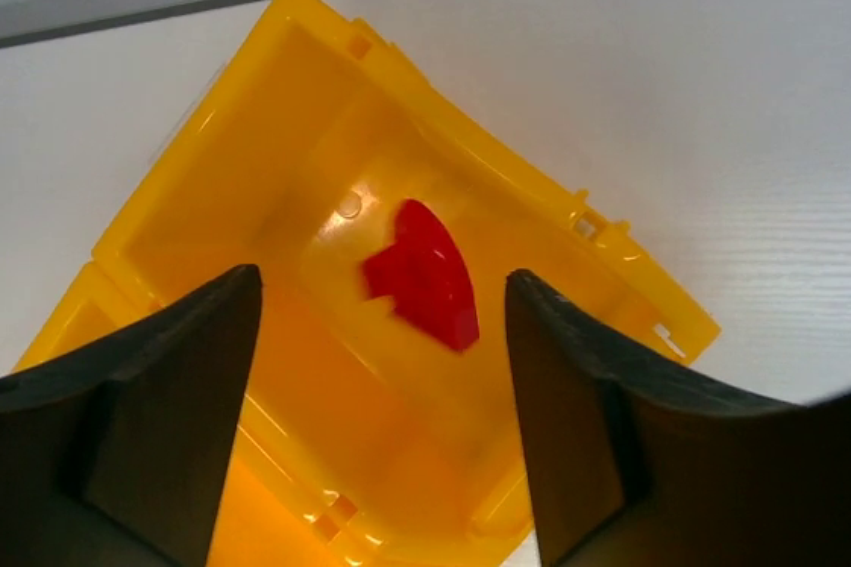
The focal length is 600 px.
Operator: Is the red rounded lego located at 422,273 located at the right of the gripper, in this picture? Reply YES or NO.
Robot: YES
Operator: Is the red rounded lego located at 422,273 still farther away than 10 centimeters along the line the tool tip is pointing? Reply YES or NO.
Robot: NO
